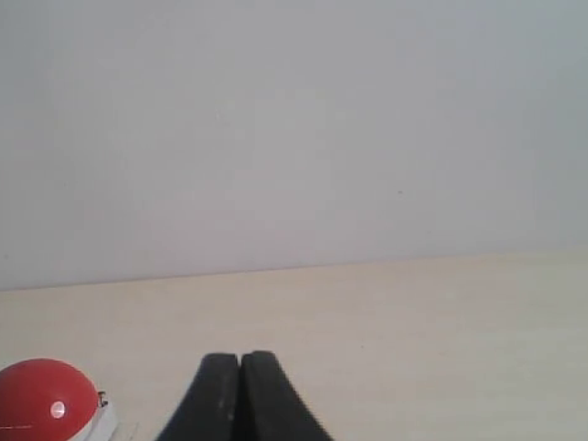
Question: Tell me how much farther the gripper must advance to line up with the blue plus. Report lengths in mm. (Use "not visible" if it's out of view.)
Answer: not visible

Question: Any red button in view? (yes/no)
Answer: Yes.

